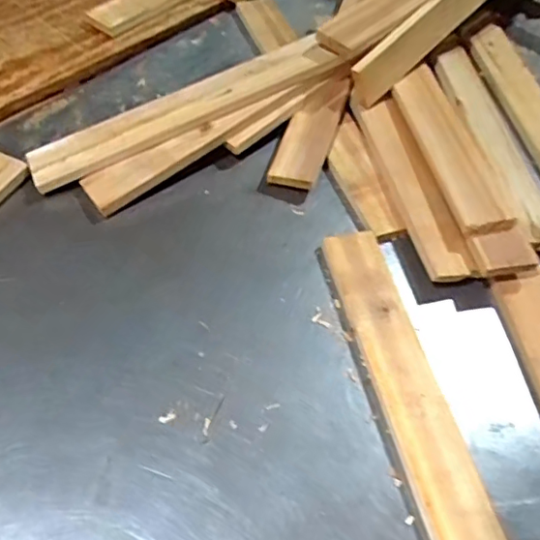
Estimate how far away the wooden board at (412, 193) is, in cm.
68.1
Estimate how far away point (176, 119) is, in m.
0.691
